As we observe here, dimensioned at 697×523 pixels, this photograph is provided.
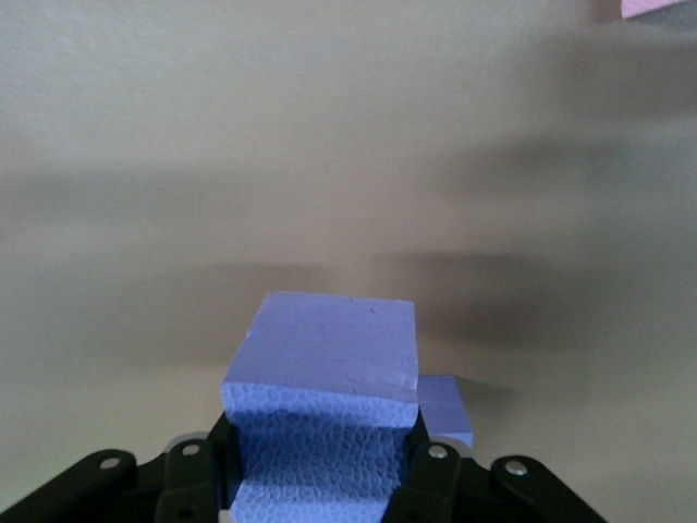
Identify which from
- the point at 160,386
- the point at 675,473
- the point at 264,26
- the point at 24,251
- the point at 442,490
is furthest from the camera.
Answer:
the point at 675,473

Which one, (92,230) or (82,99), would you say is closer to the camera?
(82,99)

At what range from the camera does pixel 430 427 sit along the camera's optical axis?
10.26 inches

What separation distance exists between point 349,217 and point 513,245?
10.9 cm

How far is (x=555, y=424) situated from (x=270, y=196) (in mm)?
279

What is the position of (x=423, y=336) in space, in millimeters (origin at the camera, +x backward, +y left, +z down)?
(-301, -51, 50)

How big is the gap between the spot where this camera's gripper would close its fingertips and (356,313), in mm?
45

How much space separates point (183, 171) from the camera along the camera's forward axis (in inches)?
10.13

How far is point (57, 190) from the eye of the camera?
0.856 feet

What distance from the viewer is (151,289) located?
287mm

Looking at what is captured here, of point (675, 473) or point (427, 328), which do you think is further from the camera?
point (675, 473)

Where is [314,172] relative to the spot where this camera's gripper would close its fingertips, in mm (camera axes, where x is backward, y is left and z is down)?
(-94, 13, -119)

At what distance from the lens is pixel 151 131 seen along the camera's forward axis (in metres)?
0.248

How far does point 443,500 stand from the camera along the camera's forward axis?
0.089m

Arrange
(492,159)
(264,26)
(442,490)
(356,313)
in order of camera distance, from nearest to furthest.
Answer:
(442,490)
(356,313)
(264,26)
(492,159)

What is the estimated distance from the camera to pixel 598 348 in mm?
305

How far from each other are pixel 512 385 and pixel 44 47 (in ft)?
1.212

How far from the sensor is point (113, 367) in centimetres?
31.1

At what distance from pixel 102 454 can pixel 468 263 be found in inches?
9.02

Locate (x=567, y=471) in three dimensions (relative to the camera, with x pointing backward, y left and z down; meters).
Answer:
(-0.350, -0.181, 0.172)

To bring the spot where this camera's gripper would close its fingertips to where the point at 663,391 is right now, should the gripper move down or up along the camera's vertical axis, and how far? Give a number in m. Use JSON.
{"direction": "down", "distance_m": 0.034}

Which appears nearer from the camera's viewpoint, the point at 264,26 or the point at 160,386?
the point at 264,26

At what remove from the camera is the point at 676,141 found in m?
0.252

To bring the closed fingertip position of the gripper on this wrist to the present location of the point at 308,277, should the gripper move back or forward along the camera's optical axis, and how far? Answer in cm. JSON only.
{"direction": "forward", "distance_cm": 11.9}

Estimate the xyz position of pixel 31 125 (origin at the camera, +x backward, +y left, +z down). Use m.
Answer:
(-0.247, 0.189, -0.083)

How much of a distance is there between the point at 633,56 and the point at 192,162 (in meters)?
0.261

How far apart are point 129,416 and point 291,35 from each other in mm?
299
